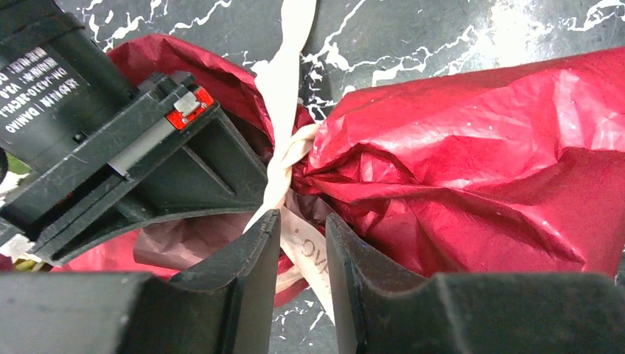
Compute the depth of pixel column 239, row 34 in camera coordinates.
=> 8.9 inches or so.
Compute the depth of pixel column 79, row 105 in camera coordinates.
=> 4.8 inches or so.
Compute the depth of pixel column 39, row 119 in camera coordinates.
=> 4.6 inches or so.
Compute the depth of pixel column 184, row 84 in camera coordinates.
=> 5.4 inches or so.
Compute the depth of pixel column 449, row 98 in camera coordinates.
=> 5.1 inches or so.
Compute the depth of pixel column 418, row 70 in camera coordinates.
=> 7.3 inches or so.
